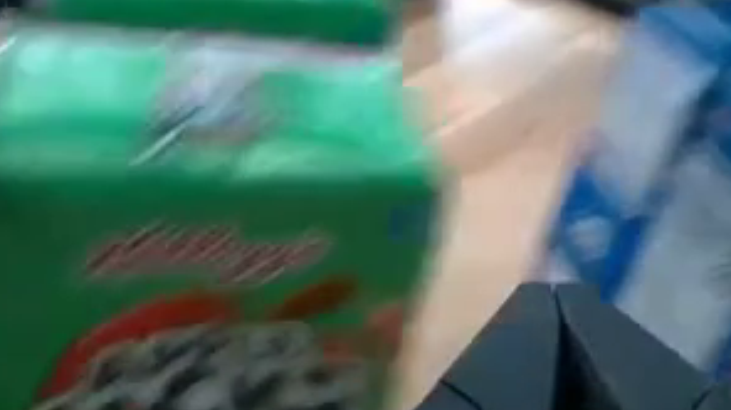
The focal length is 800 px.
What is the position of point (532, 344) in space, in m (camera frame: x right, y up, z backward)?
(0.017, -0.015, -0.082)

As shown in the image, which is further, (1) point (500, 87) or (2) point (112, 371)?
(1) point (500, 87)

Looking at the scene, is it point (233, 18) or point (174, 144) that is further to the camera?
point (233, 18)

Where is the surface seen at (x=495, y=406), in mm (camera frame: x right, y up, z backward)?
(11, -17, -69)

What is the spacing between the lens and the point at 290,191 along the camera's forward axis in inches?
4.96

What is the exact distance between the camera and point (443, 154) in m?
0.460

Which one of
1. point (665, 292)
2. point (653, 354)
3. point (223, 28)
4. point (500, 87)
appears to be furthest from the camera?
point (500, 87)

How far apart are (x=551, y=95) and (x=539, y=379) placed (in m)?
0.501

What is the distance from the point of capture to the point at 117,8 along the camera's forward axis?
16.6 cm

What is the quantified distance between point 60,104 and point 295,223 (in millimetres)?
38

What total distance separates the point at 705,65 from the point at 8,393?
6.73 inches

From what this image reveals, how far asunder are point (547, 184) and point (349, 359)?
335mm

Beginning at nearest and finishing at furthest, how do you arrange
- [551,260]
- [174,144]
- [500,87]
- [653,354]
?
[653,354]
[174,144]
[551,260]
[500,87]

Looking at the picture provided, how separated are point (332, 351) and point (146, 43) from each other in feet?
0.206

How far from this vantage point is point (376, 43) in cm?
18.6

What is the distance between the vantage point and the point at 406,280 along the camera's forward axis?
0.448ft

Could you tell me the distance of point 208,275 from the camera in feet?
0.423

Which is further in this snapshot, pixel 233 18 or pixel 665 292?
pixel 665 292

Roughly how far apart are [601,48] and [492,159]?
0.234 meters

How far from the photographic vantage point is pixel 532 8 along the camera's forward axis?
681 millimetres

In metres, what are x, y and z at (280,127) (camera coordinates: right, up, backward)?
(-0.013, 0.013, -0.133)

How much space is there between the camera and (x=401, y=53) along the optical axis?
1.829ft

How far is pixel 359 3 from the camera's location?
7.23 inches
